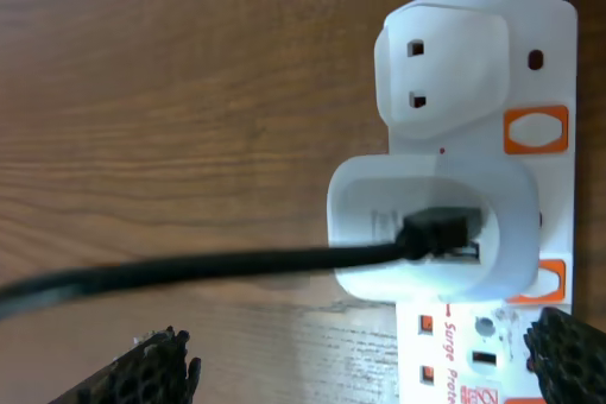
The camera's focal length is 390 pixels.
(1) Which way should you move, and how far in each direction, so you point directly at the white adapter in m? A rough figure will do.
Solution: 0.05 to the right and 0.02 up
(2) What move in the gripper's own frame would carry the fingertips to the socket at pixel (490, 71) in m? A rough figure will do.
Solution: 0.05 to the right, 0.06 up and 0.07 forward
